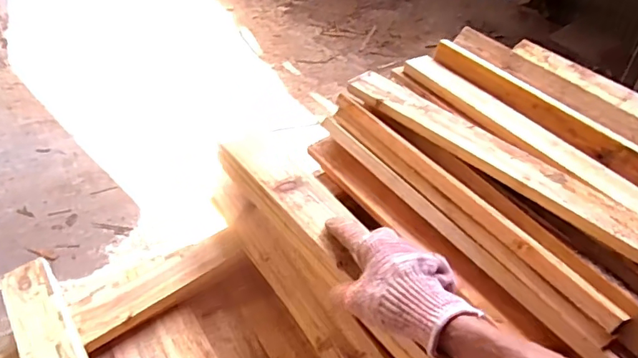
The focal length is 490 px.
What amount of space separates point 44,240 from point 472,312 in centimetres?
189.4

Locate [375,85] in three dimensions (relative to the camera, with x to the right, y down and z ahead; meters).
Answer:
(0.089, -0.145, 0.765)

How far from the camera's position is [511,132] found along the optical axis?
70.2cm

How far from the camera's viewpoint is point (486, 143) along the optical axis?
0.648 m

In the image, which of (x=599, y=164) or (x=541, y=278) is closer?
(x=541, y=278)

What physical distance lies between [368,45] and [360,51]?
0.292ft

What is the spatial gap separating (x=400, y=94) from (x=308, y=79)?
6.349 ft

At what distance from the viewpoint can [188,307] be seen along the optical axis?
2.109 ft

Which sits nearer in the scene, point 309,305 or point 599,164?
point 309,305

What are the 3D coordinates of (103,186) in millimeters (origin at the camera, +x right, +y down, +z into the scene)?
(-873, 33, 2037)

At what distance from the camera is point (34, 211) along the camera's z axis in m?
1.970

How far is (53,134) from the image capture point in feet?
7.431

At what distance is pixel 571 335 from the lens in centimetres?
48.2

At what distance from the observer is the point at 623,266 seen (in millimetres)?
528

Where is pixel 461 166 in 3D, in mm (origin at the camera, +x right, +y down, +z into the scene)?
(195, -17, 656)

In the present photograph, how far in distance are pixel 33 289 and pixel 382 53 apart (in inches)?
98.06

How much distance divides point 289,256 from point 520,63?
1.681 ft

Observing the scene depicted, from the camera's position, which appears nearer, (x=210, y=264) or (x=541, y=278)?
(x=541, y=278)

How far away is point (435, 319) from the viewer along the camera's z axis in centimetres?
36.1

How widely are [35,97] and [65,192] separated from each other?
2.338ft

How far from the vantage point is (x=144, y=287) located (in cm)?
62.8

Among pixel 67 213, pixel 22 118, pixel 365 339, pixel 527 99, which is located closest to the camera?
pixel 365 339

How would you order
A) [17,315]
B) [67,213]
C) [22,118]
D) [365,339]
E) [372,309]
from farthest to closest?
1. [22,118]
2. [67,213]
3. [17,315]
4. [365,339]
5. [372,309]
